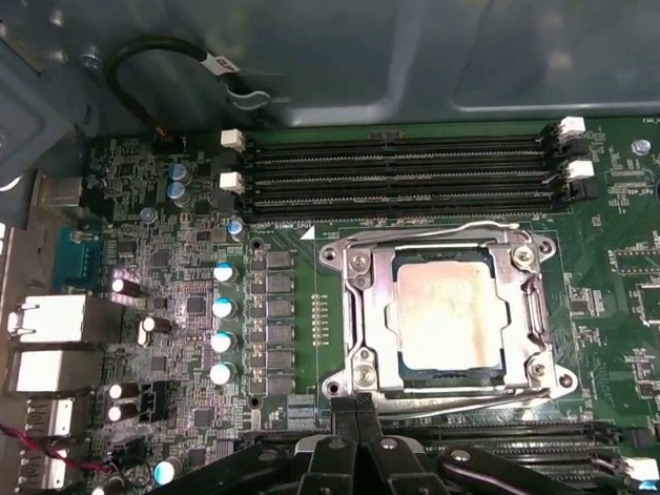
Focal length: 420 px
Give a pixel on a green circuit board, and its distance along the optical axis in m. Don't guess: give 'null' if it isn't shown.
(614, 310), 0.174 m
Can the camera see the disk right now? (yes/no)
no
